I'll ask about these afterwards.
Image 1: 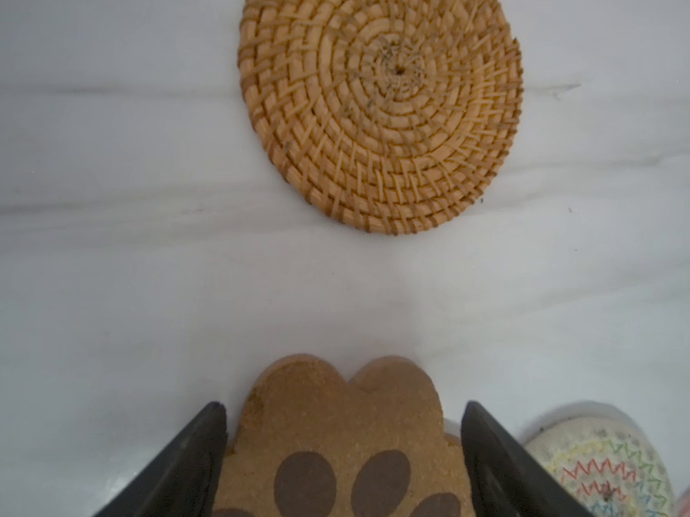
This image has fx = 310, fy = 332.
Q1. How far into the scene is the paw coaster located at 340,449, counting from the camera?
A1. Its depth is about 106mm.

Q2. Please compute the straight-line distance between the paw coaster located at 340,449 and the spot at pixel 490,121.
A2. About 126mm, straight-line.

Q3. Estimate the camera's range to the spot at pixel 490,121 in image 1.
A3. The depth is 118mm.

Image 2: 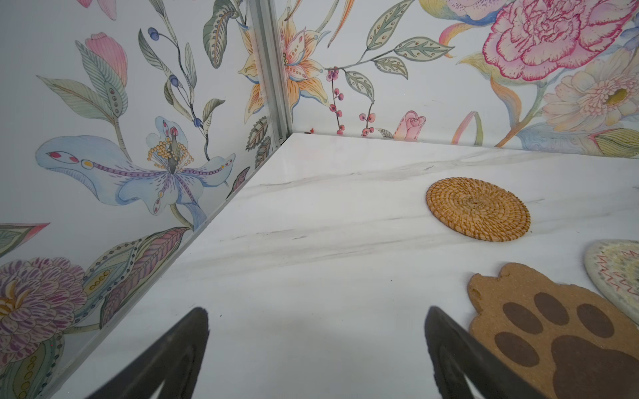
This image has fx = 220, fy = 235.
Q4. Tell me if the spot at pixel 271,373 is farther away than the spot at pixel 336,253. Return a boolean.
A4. false

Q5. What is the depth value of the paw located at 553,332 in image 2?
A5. The camera is 165mm from the paw located at 553,332 in image 2.

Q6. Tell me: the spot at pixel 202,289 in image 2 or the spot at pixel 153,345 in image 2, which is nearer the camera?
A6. Should be the spot at pixel 153,345 in image 2.

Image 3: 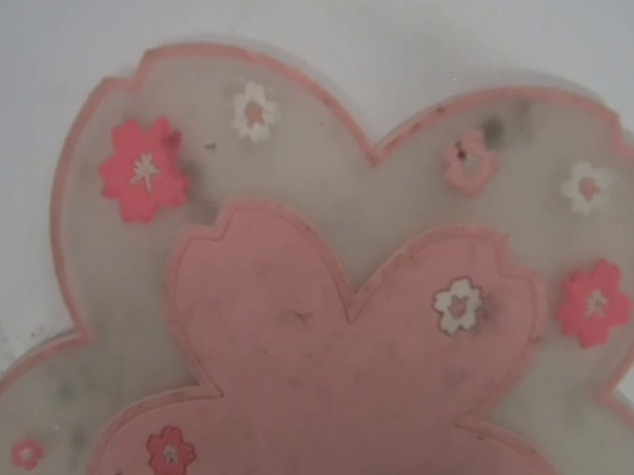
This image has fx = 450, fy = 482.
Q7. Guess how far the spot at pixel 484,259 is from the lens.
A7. About 94mm from the camera.

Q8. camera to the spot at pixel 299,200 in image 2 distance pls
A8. Estimated at 311mm.

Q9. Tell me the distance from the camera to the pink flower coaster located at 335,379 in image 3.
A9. Somewhere near 93mm.

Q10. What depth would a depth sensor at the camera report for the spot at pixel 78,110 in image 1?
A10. The spot at pixel 78,110 in image 1 sits about 90mm away.

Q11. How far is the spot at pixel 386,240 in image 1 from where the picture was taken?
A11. Close to 114mm.

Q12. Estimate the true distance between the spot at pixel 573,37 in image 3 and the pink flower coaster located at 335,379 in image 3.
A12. Around 76mm, point to point.

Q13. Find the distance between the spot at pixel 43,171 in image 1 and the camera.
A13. The camera is 89mm from the spot at pixel 43,171 in image 1.

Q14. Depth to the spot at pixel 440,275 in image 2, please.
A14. 211mm, roughly.

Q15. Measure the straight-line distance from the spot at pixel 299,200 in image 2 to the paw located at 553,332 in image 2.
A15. Roughly 261mm.

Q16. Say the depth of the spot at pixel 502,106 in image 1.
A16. Around 118mm.

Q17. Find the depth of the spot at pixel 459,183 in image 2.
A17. Its depth is about 305mm.

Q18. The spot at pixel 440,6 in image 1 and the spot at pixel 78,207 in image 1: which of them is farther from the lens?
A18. My answer is the spot at pixel 440,6 in image 1.

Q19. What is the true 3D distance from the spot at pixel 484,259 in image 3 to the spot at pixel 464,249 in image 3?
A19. About 4mm apart.

